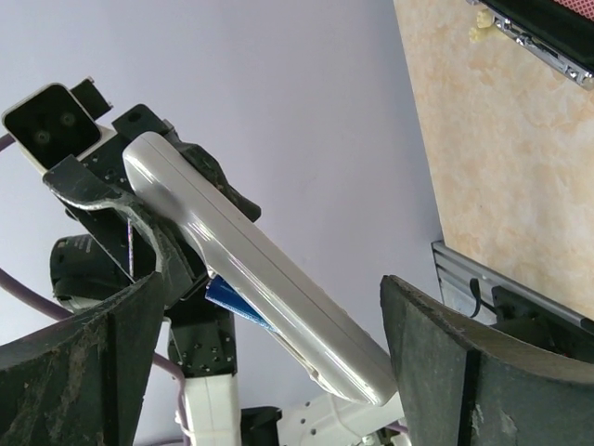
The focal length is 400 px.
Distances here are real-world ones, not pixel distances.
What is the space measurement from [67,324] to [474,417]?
9.2cm

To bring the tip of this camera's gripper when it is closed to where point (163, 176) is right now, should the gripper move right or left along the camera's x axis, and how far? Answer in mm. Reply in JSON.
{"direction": "left", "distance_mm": 38}

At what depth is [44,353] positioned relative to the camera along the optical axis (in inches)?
2.92

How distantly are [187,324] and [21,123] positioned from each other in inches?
6.92

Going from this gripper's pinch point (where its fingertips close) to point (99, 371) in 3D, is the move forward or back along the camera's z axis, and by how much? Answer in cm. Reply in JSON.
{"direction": "back", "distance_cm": 5.7}

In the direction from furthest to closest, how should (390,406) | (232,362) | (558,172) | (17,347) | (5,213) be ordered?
(5,213) → (390,406) → (558,172) → (232,362) → (17,347)

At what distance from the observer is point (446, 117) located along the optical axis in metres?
0.569

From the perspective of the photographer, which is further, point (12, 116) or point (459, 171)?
point (459, 171)

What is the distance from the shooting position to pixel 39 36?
63.5 centimetres

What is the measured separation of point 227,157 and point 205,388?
43.5cm

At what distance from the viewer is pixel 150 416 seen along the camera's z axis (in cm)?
78.0

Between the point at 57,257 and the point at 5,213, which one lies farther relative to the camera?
the point at 5,213

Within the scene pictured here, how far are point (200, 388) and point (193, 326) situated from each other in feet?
0.276

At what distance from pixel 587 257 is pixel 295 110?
477mm

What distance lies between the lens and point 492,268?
56.4 cm

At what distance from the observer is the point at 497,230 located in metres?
0.525

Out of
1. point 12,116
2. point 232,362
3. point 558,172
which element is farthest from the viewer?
point 558,172

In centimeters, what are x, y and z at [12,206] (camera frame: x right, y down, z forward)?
(-49.4, -2.8, 67.2)

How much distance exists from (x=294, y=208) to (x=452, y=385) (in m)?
0.642

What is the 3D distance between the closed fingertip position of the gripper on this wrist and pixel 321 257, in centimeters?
60.3

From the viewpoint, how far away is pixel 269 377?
76.7 cm

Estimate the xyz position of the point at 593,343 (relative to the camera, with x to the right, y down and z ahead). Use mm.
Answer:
(283, 115, 389)

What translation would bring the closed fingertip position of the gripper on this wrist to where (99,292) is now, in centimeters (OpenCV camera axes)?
(-13.3, 2.8, 13.5)

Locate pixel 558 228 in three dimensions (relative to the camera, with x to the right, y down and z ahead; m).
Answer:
(0.260, 0.005, 0.407)

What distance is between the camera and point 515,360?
0.074m

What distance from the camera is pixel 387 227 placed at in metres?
0.749
